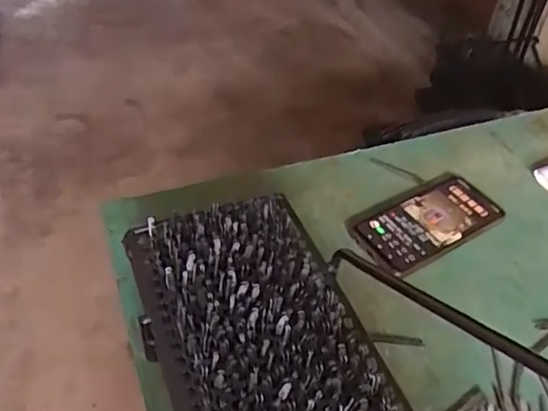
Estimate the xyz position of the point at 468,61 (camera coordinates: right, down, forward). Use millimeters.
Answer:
(506, -375, 1401)

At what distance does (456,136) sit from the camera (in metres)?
0.678

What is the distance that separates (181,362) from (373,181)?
32.4 centimetres

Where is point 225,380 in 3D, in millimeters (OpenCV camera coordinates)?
(-31, 111, 344)

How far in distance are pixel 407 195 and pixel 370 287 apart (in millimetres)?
149

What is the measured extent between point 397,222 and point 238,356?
0.860ft

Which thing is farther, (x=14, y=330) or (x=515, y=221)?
(x=14, y=330)

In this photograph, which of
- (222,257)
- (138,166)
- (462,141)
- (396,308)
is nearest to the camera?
(222,257)

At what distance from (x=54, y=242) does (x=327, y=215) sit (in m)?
1.000

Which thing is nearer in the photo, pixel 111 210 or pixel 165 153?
pixel 111 210

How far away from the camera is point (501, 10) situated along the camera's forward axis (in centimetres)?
144.7

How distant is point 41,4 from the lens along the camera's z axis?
249.0cm

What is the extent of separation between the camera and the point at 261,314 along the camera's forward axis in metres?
0.376

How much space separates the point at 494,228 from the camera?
566 mm

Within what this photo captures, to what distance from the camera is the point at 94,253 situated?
136.8 centimetres

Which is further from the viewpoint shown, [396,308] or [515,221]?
[515,221]

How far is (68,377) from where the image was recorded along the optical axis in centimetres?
98.5

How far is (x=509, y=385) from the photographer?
0.436m

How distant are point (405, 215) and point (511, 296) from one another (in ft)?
0.420

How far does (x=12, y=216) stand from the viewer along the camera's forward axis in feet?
4.766

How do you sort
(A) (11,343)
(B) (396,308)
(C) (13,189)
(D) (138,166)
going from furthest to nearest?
(D) (138,166), (C) (13,189), (A) (11,343), (B) (396,308)

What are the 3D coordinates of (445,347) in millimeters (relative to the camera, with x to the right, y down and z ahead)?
(146, 121, 457)
